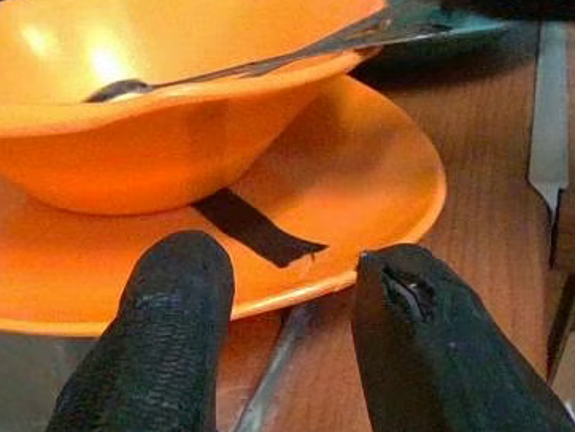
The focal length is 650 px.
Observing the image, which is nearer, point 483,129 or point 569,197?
point 569,197

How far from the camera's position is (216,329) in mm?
78

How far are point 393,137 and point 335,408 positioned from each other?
0.122 meters

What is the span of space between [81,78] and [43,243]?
106 millimetres

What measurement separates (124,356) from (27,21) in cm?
25.6

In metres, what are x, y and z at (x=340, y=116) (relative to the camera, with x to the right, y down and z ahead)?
(0.022, -0.042, 0.273)

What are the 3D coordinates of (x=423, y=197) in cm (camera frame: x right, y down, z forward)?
(4.2, -0.6, 20.3)

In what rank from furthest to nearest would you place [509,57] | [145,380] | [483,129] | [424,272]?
[509,57]
[483,129]
[424,272]
[145,380]

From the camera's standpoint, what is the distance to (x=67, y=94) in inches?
10.83

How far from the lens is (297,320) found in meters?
0.188

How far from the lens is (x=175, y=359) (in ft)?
0.218

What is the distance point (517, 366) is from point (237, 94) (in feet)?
0.326

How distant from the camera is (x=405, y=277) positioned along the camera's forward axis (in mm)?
87

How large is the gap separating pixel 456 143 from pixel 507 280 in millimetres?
90

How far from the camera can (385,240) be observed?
18.4 centimetres

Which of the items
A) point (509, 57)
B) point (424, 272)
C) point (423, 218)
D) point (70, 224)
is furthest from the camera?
point (509, 57)

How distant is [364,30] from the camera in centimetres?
19.5

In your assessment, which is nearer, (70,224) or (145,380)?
(145,380)

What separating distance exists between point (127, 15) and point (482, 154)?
17.2 centimetres

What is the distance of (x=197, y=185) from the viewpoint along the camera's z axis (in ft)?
0.698

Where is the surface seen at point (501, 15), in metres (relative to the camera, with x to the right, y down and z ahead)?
(0.057, -0.054, 0.178)

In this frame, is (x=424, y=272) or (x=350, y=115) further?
(x=350, y=115)

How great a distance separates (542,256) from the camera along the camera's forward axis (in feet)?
0.720
